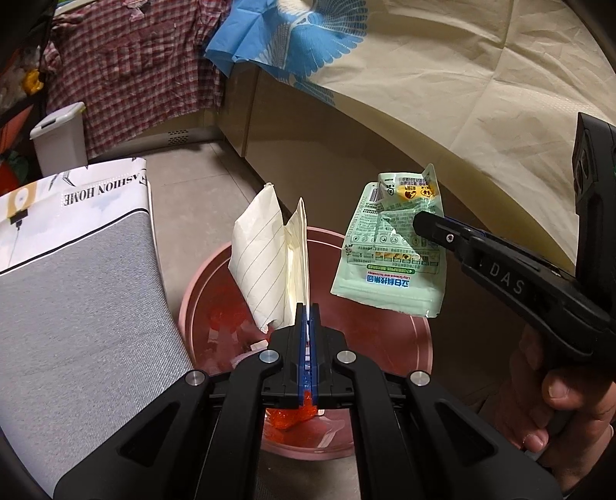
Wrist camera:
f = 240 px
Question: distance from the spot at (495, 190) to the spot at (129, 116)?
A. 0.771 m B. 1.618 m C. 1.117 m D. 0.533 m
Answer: C.

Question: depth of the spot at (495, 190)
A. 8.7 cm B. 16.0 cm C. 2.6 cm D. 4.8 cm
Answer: B.

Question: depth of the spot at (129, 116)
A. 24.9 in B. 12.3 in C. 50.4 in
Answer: A.

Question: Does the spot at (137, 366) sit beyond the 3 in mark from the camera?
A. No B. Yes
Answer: B.

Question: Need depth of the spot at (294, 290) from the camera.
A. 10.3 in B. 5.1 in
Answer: B.

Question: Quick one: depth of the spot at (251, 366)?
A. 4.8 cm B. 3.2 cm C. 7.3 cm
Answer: C.

